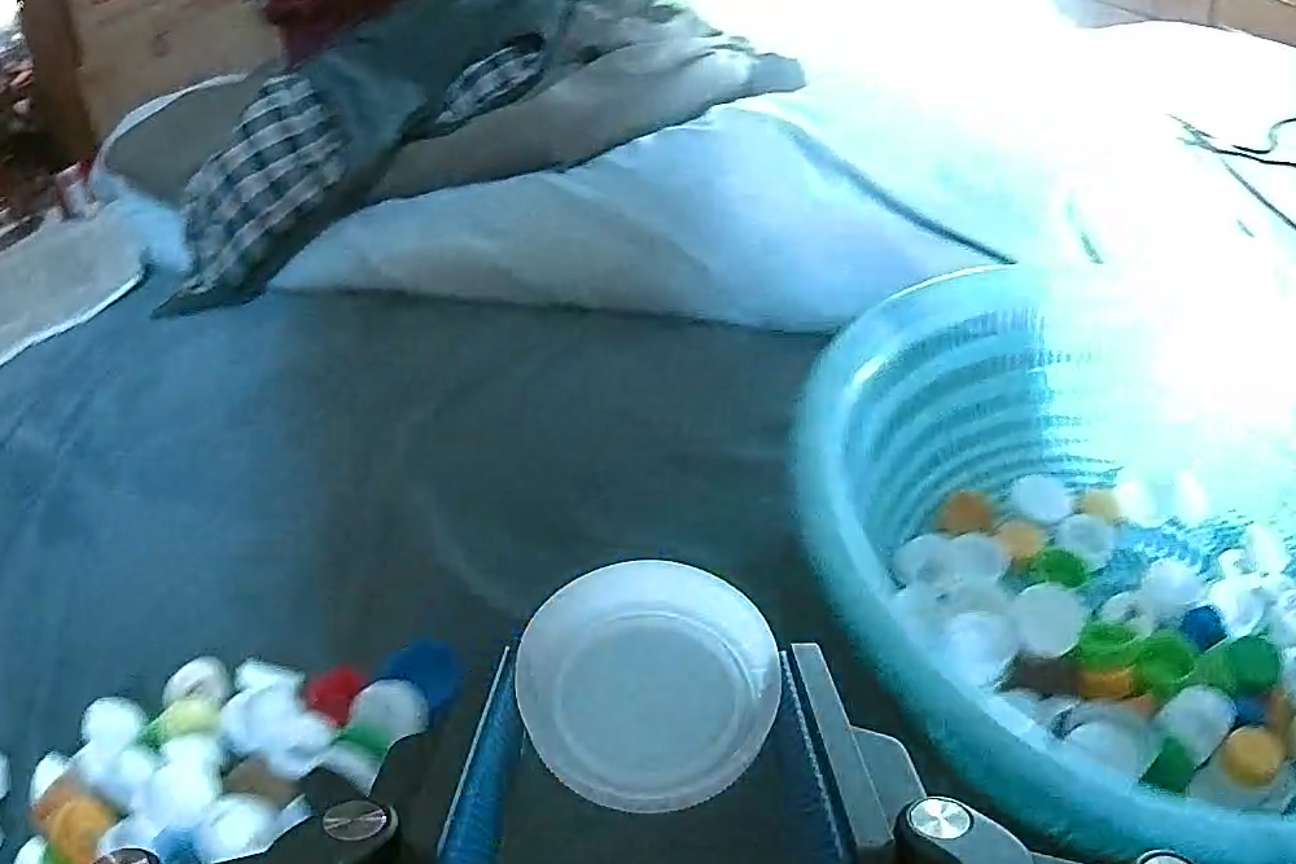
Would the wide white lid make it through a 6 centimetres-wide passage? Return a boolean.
true
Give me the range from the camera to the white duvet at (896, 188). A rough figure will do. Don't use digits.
fifty-nine centimetres
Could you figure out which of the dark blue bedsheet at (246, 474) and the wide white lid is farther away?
the dark blue bedsheet
